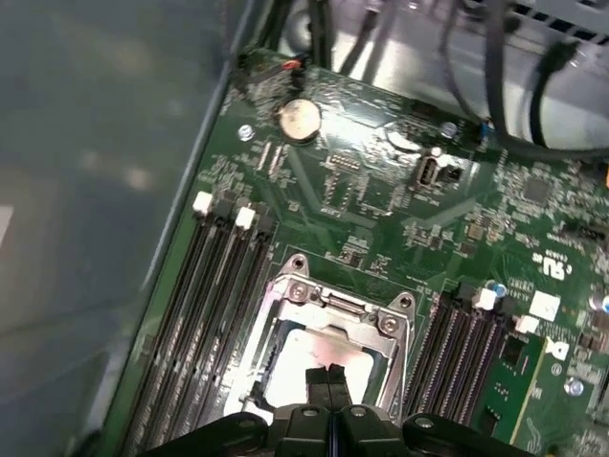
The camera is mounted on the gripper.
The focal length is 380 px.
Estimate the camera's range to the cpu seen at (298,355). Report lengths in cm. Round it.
Its depth is about 18 cm.
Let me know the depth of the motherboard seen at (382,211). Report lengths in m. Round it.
The camera is 0.19 m from the motherboard seen at (382,211).
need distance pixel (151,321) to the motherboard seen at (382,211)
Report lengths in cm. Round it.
Just about 13 cm.
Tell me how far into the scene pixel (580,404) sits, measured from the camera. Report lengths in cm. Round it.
The camera is 18 cm from pixel (580,404).
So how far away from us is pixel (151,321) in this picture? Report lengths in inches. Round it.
7 in from the camera.
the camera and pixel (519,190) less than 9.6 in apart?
Yes.
